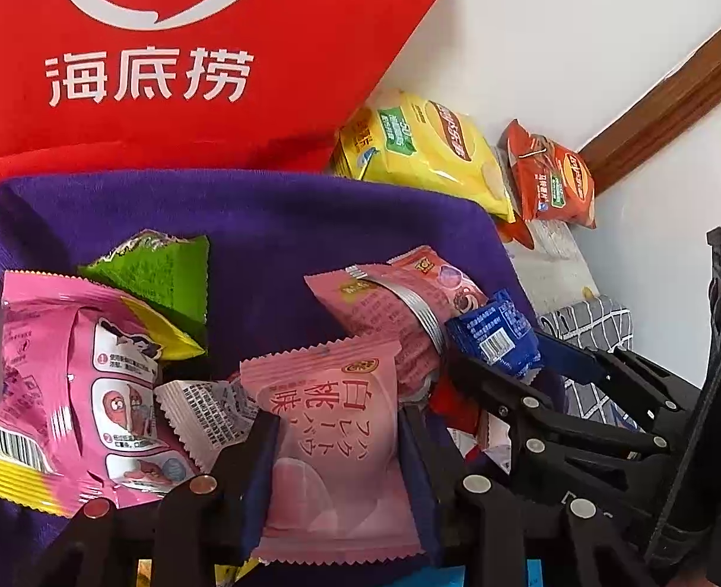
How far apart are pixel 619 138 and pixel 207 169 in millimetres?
557

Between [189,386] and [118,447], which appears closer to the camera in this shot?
[118,447]

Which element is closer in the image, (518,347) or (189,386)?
(189,386)

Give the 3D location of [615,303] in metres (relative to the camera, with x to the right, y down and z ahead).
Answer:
(0.345, 0.006, 0.406)

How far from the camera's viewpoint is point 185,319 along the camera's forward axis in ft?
0.40

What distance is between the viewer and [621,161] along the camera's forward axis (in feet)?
1.42

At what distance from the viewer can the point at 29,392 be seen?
0.07 metres

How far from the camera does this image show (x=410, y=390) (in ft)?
0.55

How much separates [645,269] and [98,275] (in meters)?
0.64

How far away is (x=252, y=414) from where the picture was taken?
11.8 cm

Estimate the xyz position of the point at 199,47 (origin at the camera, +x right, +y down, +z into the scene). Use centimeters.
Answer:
(-6.4, -10.4, 11.5)

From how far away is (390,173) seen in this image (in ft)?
0.79

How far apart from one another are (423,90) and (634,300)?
44.5cm

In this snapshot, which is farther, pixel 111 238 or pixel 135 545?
pixel 111 238

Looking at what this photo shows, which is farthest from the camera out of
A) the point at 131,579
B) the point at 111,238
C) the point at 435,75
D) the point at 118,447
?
the point at 435,75

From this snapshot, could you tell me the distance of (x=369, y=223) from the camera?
0.771ft

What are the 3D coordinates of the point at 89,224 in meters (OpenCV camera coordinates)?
(-0.138, -0.039, 0.149)

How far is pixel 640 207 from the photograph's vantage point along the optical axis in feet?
1.43

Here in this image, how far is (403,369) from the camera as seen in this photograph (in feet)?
0.54

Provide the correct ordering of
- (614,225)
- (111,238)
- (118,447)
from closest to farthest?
(118,447), (111,238), (614,225)

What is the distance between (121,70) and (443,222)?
0.729ft

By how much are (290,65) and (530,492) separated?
19.8 cm

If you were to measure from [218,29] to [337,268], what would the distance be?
0.15m
